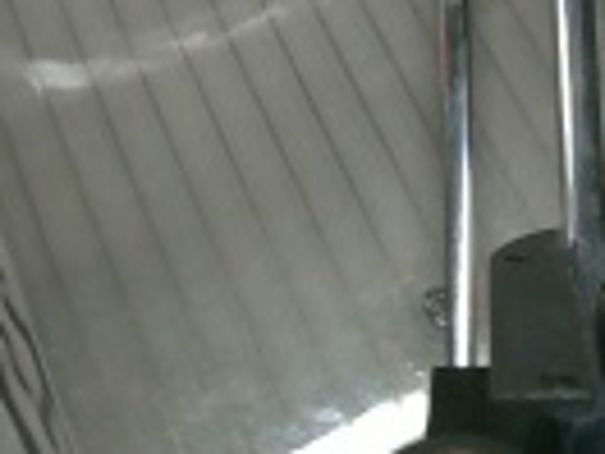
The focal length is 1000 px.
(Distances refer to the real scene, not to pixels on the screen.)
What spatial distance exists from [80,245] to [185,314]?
1.07 inches

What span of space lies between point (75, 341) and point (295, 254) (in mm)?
45

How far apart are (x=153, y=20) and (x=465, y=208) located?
0.08 metres

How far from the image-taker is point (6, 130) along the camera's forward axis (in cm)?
22.9

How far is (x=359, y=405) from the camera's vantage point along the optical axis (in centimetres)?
19.4

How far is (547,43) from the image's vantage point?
0.723ft

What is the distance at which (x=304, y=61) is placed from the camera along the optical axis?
0.744ft

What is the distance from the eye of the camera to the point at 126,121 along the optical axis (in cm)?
22.6

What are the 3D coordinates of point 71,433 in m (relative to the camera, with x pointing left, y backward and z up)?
(0.042, -0.199, -0.039)

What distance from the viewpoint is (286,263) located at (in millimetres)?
208

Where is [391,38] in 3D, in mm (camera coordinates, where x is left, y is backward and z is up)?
(-21, -226, 42)

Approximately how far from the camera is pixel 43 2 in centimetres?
24.1

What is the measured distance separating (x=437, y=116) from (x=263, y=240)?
4.6 cm

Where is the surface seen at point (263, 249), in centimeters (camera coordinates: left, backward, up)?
(0.7, -21.0, -0.5)

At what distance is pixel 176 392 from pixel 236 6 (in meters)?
0.09

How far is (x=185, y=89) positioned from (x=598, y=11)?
0.10 meters

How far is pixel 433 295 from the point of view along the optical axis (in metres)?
0.20

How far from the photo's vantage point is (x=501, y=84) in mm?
218
